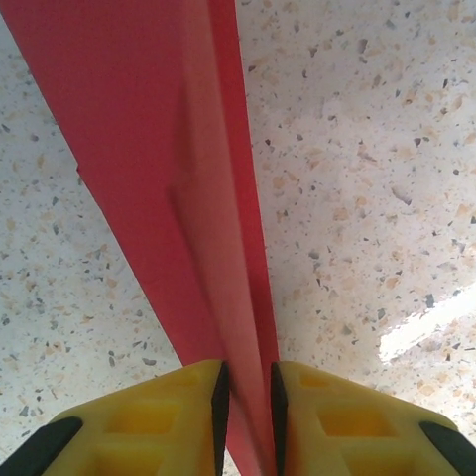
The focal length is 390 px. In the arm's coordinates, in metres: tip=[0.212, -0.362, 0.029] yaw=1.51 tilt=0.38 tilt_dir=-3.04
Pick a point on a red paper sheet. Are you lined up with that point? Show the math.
Red paper sheet: at (151, 119)
Spot straight below the gripper: (254, 354)
Gap right in the image ≈ -0.028 m
Gap up in the image ≈ 0.065 m
Image right, in the arm's axes = (cos(yaw), sin(yaw)) = (cos(1.51), sin(1.51)) = (0.061, 0.998)
Image up, in the arm's axes = (-sin(yaw), cos(yaw)) = (-0.998, 0.061)
Move = gap right × image right + gap up × image up = -0.028 × (0.061, 0.998) + 0.065 × (-0.998, 0.061) = (-0.067, -0.024) m
Goal = tip + move = (0.212, -0.362) + (-0.067, -0.024) = (0.145, -0.386) m
Length of the move = √((-0.067)² + (-0.024)²) = 0.071 m
Lined up (within 0.02 m)? 0.071 ≥ 0.02, so no
